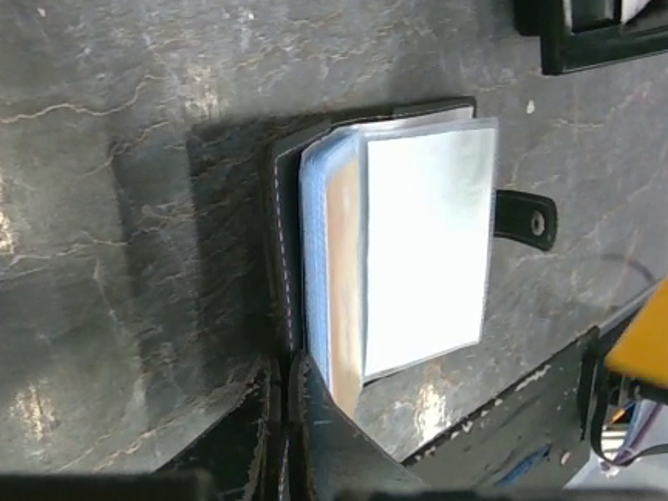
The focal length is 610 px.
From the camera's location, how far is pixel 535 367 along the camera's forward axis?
367mm

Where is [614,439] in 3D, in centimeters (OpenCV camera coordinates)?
(22.6, 15.3, 49.2)

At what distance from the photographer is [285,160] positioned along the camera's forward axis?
0.453ft

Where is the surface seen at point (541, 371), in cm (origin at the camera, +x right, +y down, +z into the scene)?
(12.6, 7.4, 37.2)

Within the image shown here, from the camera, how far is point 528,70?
0.290 meters

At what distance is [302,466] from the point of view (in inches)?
3.23

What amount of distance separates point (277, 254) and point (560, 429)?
1.115 feet

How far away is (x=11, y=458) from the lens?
5.42 inches

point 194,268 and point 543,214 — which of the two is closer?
point 194,268

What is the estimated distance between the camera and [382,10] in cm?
20.9

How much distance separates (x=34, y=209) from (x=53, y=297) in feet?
0.071

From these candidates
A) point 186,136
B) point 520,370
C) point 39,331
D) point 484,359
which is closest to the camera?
point 39,331

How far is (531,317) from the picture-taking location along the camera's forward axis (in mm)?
346

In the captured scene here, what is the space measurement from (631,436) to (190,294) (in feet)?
1.613

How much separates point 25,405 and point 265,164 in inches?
3.20

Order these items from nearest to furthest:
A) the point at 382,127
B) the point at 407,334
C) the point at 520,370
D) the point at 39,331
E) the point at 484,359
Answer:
the point at 39,331
the point at 382,127
the point at 407,334
the point at 484,359
the point at 520,370

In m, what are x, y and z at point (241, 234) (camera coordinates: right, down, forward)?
(-0.028, -0.005, 0.180)

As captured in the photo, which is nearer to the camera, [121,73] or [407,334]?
[121,73]

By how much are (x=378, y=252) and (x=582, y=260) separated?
0.221 metres

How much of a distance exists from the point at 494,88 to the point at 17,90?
0.659ft

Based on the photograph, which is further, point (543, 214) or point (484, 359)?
point (484, 359)

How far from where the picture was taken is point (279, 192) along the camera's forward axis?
0.138 metres

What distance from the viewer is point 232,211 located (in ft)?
0.577
